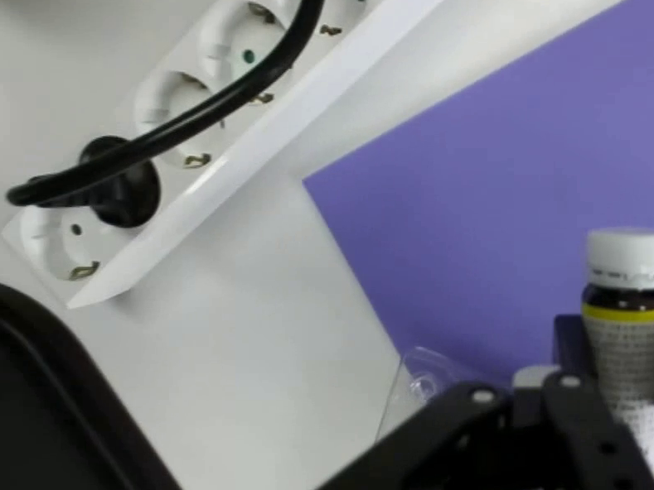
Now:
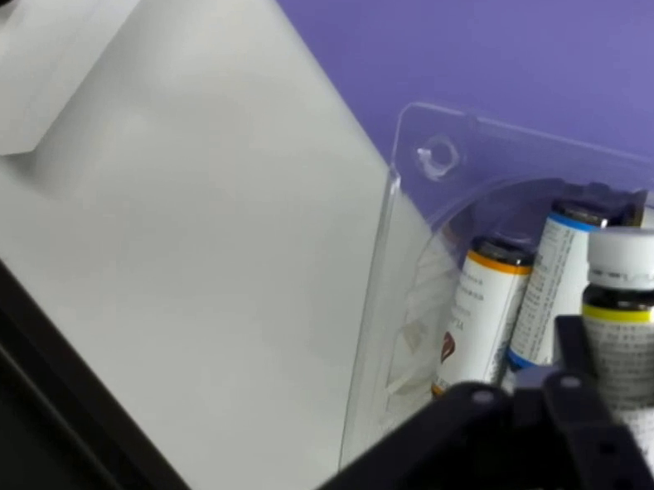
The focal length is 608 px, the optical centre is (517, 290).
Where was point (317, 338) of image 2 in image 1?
[327, 447]
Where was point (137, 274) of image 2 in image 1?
[196, 384]
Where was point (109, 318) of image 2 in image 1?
[171, 411]
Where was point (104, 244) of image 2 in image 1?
[174, 360]
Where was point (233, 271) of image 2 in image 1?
[269, 392]
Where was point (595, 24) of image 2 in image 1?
[549, 266]
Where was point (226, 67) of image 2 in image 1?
[281, 255]
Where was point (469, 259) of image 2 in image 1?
hidden
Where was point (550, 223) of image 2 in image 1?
hidden
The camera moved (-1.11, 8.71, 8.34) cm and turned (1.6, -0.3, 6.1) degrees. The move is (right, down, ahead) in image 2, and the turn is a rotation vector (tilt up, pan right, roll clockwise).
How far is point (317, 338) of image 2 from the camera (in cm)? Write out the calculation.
Match in image 1: (327, 447)
Lens distortion: small
Corrected for the turn = (327, 447) rotated by (-1.6, 0.3, -6.1) degrees = (348, 484)
Shift in y = 484 − 338 = 146 px
Pixels from centre = 484 − 290 = 194 px
Depth = (focal length × move down − pixels from centre × move ahead) / shift = (608 × 8.71 − 194 × 8.34) / 146 = (5295.68 − 1617.96) / 146 = 3677.72 / 146 = 25.2 cm
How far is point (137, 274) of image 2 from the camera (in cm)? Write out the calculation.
Match in image 1: (196, 384)
Lens distortion: small
Corrected for the turn = (196, 384) rotated by (-1.6, 0.3, -6.1) degrees = (211, 435)
Shift in y = 435 − 274 = 161 px
Pixels from centre = 435 − 290 = 145 px
Depth = (focal length × move down − pixels from centre × move ahead) / shift = (608 × 8.71 − 145 × 8.34) / 161 = (5295.68 − 1209.3) / 161 = 4086.38 / 161 = 25.4 cm
